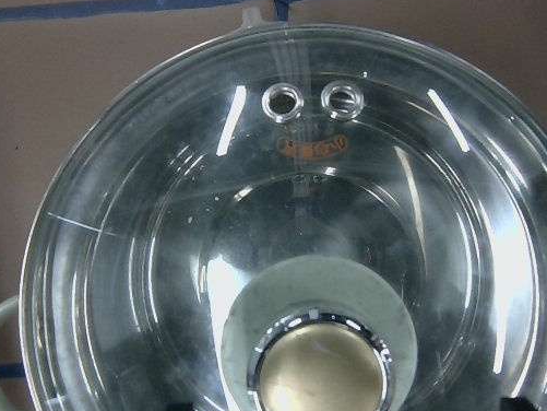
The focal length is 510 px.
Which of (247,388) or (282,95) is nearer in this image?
(247,388)

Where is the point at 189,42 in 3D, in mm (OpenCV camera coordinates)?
(-54, -106, 339)

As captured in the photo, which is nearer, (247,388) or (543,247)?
(247,388)

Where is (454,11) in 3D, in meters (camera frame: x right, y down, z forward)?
(0.117, -0.125, 0.326)

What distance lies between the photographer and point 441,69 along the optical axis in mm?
203

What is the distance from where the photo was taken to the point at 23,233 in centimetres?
35.6

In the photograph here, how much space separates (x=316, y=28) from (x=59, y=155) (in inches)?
8.67

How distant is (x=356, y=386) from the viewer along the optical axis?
0.15 meters

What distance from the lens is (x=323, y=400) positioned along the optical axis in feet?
0.49

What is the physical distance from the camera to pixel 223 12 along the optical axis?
33.7 centimetres

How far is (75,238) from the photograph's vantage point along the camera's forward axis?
0.22 meters

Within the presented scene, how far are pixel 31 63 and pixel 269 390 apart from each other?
292 mm

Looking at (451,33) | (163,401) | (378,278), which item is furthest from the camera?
(451,33)

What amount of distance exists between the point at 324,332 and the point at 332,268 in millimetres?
29

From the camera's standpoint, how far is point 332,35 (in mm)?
203

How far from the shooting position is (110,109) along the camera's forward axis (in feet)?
0.68

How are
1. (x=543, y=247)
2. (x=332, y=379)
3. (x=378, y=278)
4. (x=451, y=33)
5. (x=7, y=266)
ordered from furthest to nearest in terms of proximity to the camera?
(x=7, y=266) > (x=451, y=33) > (x=543, y=247) > (x=378, y=278) > (x=332, y=379)

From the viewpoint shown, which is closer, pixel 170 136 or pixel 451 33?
pixel 170 136

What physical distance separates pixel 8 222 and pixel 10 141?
0.05m

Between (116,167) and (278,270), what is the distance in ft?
0.29

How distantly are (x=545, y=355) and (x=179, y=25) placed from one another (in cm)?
28.5

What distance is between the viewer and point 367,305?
17.1 centimetres

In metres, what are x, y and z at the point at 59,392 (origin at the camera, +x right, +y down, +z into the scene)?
(-0.090, 0.079, 0.217)
